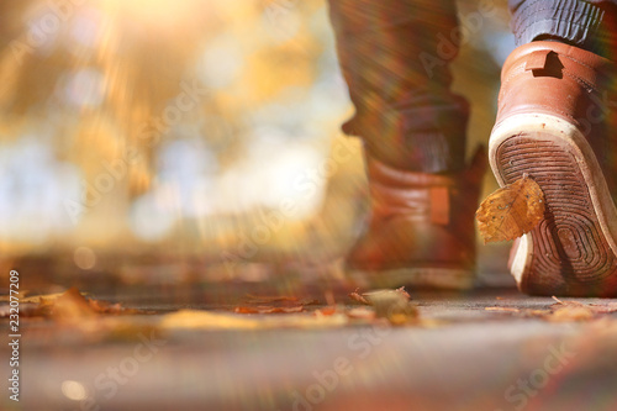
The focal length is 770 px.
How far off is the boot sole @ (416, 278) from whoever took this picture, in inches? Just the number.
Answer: 23.8
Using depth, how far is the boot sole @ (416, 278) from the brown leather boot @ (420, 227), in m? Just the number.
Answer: 0.046
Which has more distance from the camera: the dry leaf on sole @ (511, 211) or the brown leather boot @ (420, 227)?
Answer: brown leather boot
